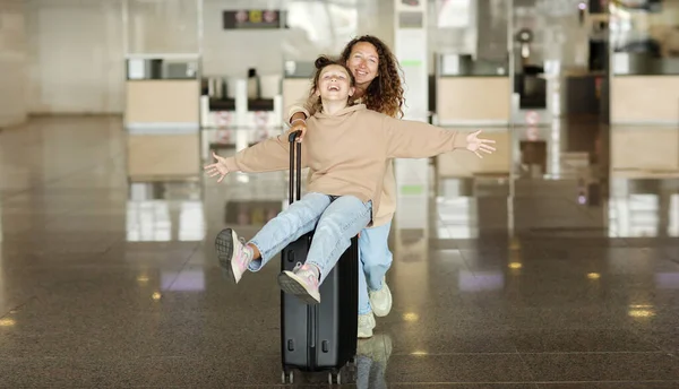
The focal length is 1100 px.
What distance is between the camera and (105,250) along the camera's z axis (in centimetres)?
758

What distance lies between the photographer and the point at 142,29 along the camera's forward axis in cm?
2483

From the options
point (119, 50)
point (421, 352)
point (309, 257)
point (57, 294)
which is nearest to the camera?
point (309, 257)

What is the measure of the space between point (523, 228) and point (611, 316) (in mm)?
2973

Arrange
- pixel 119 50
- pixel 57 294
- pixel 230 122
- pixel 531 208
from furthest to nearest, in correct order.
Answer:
pixel 119 50 → pixel 230 122 → pixel 531 208 → pixel 57 294

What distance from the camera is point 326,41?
969 inches

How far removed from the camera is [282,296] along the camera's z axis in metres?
4.28

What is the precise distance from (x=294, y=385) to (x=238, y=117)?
62.1ft

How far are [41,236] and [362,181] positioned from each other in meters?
4.46

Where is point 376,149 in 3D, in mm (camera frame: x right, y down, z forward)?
(151, -183, 4496)

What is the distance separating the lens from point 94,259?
7.24 metres

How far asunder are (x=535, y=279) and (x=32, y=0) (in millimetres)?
22900

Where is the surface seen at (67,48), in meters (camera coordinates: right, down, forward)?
(-6.72, -3.62, 27.14)

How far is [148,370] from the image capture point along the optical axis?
178 inches

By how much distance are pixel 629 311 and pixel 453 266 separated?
1511mm

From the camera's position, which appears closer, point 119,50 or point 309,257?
point 309,257

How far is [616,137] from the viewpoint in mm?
17625

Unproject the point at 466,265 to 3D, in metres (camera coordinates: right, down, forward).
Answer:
(0.80, 0.44, 6.89)

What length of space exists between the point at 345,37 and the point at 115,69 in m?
6.17

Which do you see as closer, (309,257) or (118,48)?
(309,257)

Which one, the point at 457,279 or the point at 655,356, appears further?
the point at 457,279

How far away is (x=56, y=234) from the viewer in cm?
836

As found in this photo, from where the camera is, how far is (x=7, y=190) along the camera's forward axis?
11359 mm
